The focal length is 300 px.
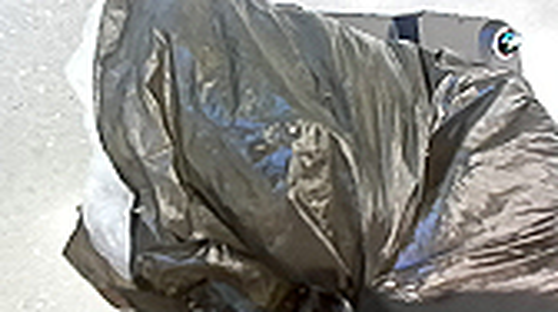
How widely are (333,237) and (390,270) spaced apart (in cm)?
2.6

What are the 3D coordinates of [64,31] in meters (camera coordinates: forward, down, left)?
(0.617, -0.256, 0.439)

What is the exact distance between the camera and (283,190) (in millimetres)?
117

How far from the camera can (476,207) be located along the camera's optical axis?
0.122 metres

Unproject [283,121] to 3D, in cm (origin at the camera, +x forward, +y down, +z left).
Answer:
(12.3, -1.4, -0.2)

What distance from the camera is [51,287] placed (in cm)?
62.3

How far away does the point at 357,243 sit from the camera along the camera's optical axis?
0.378ft

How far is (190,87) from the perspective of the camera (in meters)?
0.139

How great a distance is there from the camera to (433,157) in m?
0.131

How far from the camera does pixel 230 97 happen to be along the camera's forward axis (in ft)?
0.441

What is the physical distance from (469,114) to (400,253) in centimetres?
7.2

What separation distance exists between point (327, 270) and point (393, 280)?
2.6 cm

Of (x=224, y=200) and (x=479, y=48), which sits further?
(x=479, y=48)

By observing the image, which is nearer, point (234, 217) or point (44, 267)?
point (234, 217)

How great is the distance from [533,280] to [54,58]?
30.53 inches

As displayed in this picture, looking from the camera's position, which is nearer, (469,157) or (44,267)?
(469,157)

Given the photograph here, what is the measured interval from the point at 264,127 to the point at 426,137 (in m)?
0.071

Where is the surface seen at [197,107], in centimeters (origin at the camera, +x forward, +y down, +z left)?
(13.7, -2.2, 3.7)

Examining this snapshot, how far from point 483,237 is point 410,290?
38 millimetres

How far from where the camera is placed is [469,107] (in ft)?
0.456

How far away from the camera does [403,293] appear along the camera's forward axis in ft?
0.376
